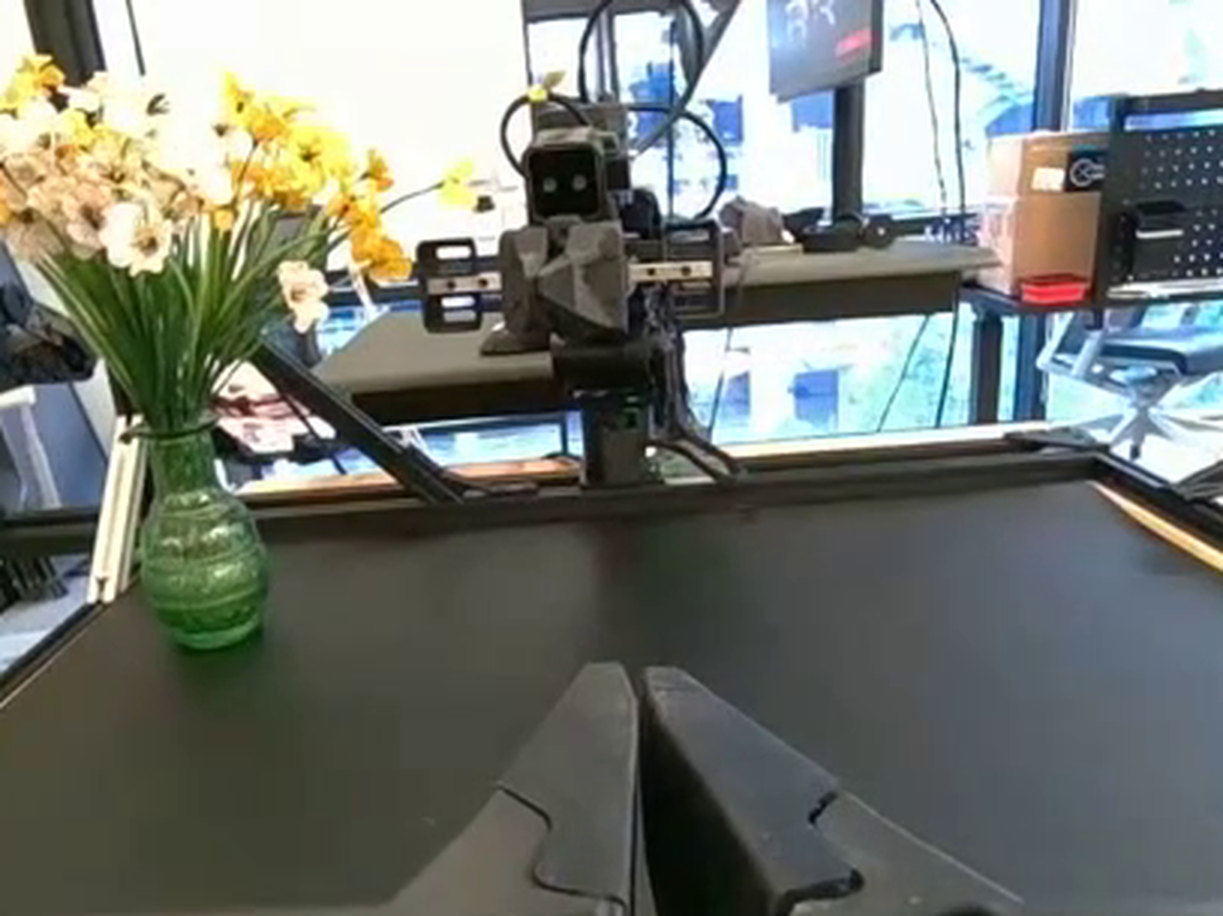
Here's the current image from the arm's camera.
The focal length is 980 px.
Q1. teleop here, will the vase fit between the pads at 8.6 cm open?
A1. yes

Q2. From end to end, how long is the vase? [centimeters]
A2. 13.1 cm

